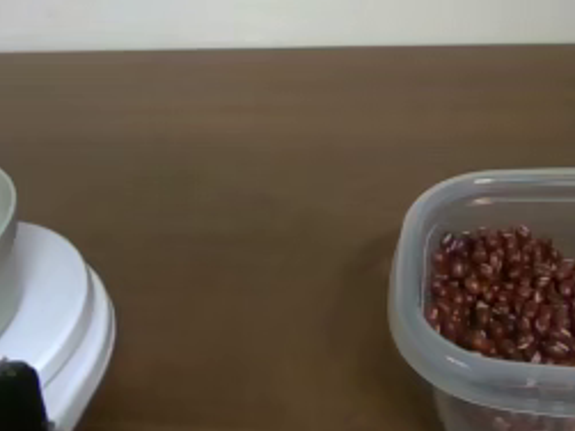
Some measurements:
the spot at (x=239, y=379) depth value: 33.6 cm.
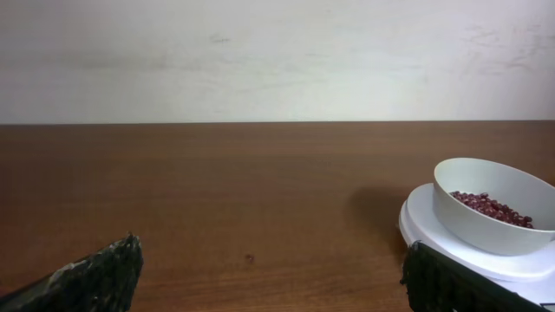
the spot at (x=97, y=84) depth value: 55.6 cm.
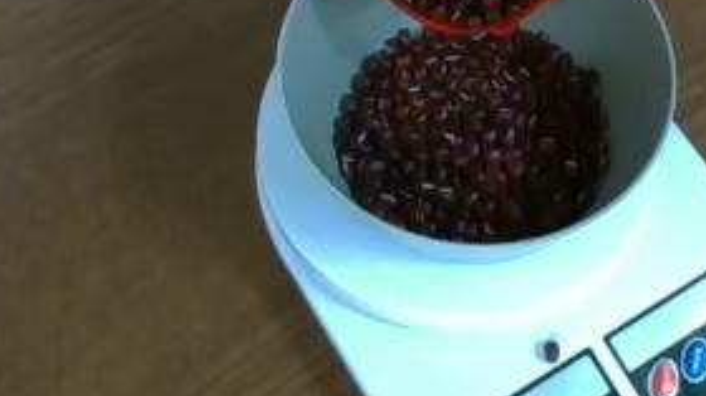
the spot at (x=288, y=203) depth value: 28.6 cm.
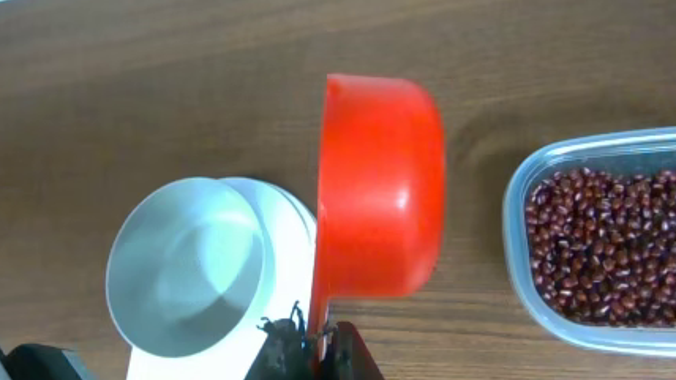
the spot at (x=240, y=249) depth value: 37.6 cm.
